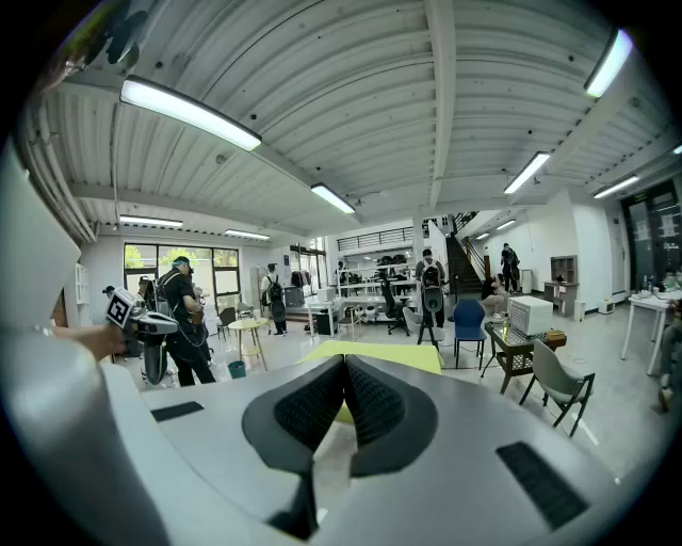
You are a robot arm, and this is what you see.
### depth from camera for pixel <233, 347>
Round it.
11 ft.

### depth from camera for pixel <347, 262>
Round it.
17 ft.

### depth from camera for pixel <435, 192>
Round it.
11 ft.

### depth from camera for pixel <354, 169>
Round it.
9 ft.

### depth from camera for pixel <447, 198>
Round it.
13 ft.

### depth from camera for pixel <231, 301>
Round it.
19 ft.

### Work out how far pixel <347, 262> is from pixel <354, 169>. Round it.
10 ft.

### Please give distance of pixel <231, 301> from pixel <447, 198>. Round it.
27 ft.

